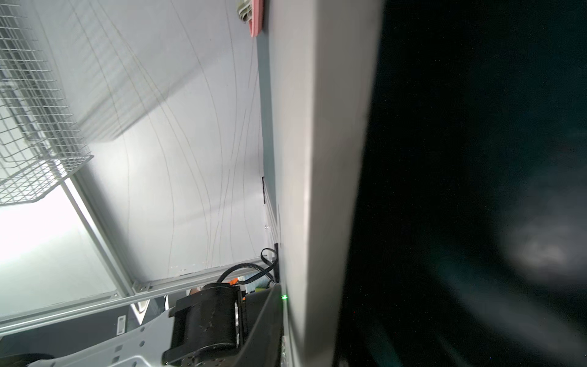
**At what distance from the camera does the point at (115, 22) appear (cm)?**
34.0

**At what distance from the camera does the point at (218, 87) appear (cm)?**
42.5

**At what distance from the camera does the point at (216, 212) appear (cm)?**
55.3

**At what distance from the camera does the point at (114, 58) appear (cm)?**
36.0

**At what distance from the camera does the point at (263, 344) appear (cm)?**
6.7

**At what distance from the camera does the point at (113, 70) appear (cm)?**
36.7

